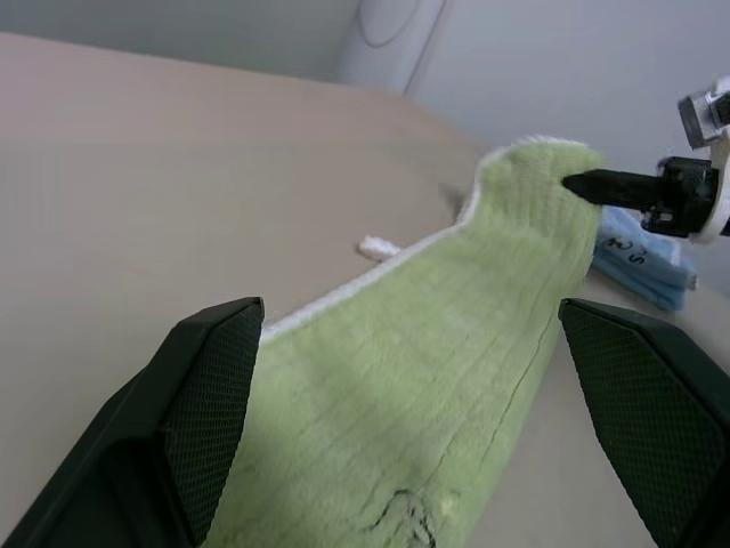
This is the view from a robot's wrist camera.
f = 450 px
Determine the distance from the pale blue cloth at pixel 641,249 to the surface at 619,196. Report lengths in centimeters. 17.1 centimeters
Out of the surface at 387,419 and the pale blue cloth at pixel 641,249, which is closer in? the surface at 387,419
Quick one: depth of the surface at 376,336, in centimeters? 23.8 centimeters
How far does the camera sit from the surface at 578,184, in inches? 13.8 inches
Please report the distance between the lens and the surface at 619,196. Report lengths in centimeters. 33.2 centimeters
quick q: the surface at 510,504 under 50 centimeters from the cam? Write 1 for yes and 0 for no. 1
